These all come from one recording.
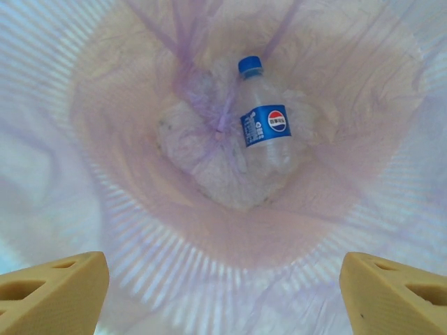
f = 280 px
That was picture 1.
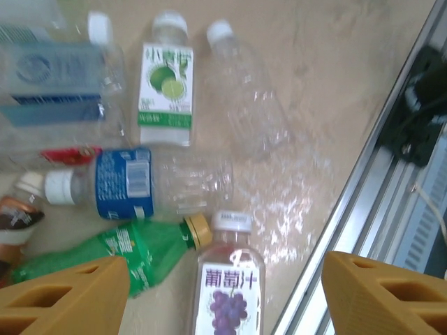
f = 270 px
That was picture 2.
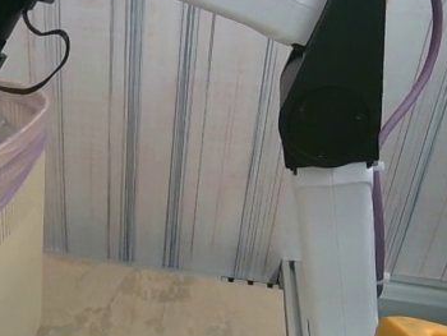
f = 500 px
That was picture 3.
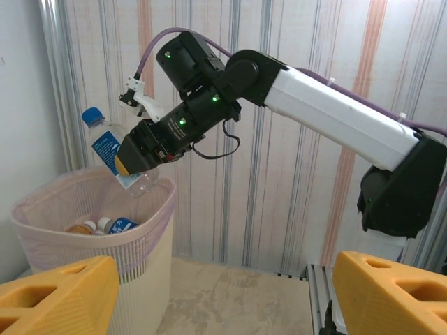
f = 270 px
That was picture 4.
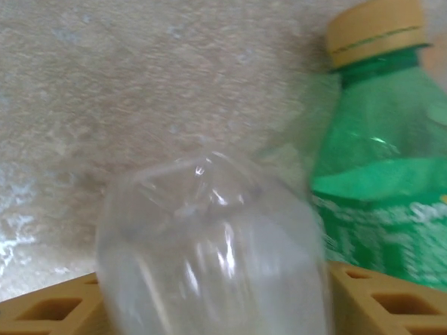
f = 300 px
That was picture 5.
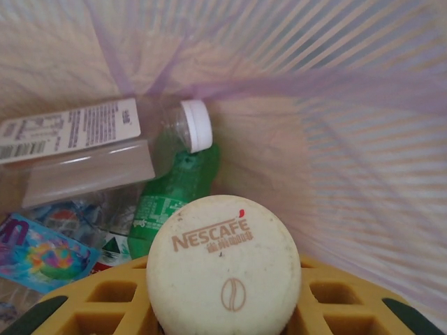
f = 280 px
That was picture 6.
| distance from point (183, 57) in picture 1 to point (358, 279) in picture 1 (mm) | 301 |
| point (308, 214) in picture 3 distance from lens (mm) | 381 |
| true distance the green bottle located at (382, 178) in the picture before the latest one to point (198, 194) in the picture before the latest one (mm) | 61 |
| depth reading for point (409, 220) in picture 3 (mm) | 771 |
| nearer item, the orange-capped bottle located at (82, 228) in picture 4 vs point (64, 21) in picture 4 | orange-capped bottle located at (82, 228) in picture 4 |
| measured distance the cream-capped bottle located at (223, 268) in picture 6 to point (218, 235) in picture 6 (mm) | 8 |
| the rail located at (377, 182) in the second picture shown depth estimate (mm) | 341 |
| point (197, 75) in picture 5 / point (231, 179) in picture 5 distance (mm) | 40 |
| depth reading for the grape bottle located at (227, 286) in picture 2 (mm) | 239 |
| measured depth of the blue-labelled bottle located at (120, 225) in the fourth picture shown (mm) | 607 |
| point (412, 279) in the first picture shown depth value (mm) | 71 |
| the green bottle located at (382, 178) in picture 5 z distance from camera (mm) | 91 |
